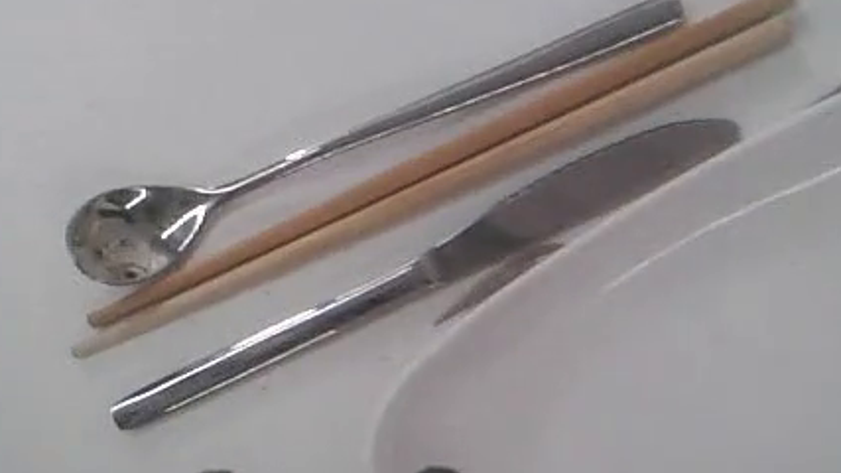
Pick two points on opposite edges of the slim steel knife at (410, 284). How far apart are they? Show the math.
Actual size ≈ 20.5 cm
Edges: (145, 425), (721, 120)
Size in the image = √((721 − 145)² + (425 − 120)²) = 652 px
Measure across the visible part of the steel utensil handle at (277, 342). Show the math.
Actual size ≈ 11.0 cm
Edges: (113, 419), (424, 274)
Size in the image = √((424 − 113)² + (419 − 274)²) = 343 px
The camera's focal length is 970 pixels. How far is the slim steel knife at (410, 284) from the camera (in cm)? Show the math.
Distance = focal length × actual size ÷ size in the image = 970 × 20.5 ÷ 652 = 30.5 cm
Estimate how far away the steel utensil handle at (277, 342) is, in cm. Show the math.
Distance = focal length × actual size ÷ size in the image = 970 × 11.0 ÷ 343 = 31.1 cm
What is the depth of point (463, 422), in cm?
30.5
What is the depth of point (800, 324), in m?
0.306
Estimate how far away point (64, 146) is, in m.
0.317
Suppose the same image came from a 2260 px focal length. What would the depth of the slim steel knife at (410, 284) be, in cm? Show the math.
Distance = focal length × actual size ÷ size in the image = 2260 × 20.5 ÷ 652 = 71.1 cm
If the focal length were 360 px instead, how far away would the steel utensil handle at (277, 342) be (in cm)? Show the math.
Distance = focal length × actual size ÷ size in the image = 360 × 11.0 ÷ 343 = 11.5 cm
